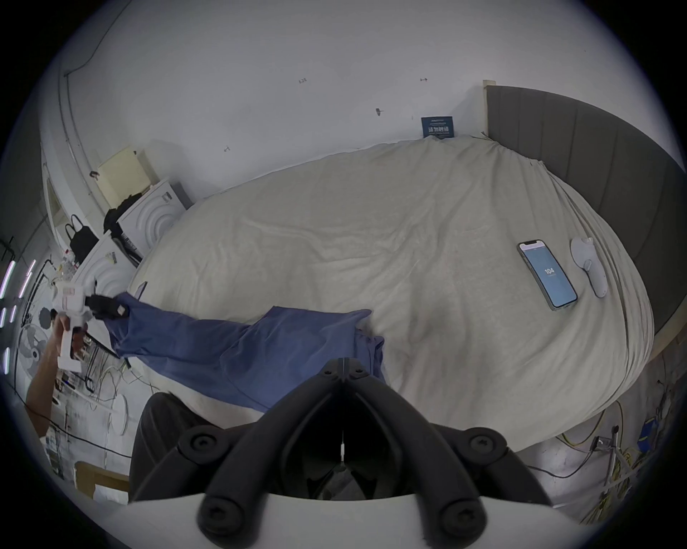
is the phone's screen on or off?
The phone's screen is on.
Depth reading at the spot at pixel (427, 382), in mm? Roughly is fine. Number only.
208
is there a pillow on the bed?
No, there's no pillow on the bed.
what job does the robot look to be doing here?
handling or folding clothing on a bed
I'm checking: the spot at pixel (453, 249) further than 700 mm from the camera?
no
